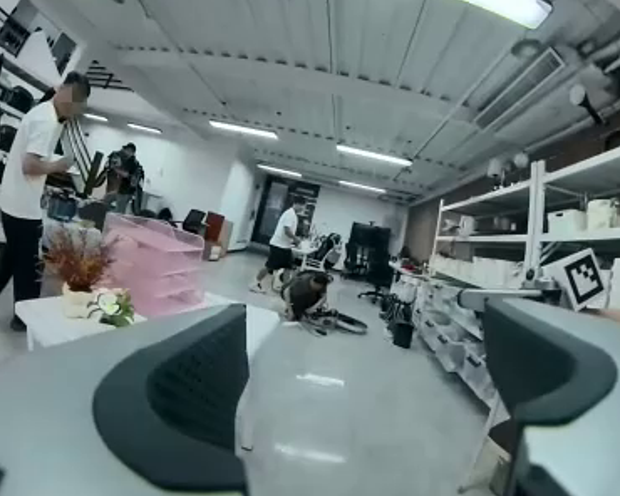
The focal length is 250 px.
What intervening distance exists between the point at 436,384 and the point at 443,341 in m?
0.40

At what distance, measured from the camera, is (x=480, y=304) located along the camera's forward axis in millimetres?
257

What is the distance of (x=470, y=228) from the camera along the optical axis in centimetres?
238.4

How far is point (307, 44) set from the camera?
74.87 inches

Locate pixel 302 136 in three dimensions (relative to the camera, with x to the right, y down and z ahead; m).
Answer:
(-0.199, -2.037, 4.424)

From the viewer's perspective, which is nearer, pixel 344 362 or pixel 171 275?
pixel 171 275

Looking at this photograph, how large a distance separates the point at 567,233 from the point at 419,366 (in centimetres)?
188.2

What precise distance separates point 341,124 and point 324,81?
50.33 inches

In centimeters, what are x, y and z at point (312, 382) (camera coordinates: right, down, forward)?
(-1.2, 108.4, 202.5)

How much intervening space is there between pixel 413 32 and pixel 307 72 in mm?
1244

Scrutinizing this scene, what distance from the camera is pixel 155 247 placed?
0.80 metres

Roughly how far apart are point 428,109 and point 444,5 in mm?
1201

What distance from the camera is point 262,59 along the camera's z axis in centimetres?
232.6

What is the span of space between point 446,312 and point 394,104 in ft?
7.38

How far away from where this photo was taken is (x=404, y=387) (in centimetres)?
200.3

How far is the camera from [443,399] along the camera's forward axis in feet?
5.89

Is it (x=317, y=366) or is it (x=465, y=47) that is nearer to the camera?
(x=465, y=47)

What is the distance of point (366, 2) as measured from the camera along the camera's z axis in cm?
123.1

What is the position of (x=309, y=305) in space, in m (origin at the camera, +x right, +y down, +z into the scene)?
(-0.019, 0.704, 3.171)

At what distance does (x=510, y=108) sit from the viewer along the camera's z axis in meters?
1.48

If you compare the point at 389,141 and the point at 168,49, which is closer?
the point at 168,49

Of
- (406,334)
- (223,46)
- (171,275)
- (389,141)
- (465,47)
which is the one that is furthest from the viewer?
(389,141)

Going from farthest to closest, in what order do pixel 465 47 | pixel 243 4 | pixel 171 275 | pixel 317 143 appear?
pixel 317 143, pixel 243 4, pixel 465 47, pixel 171 275
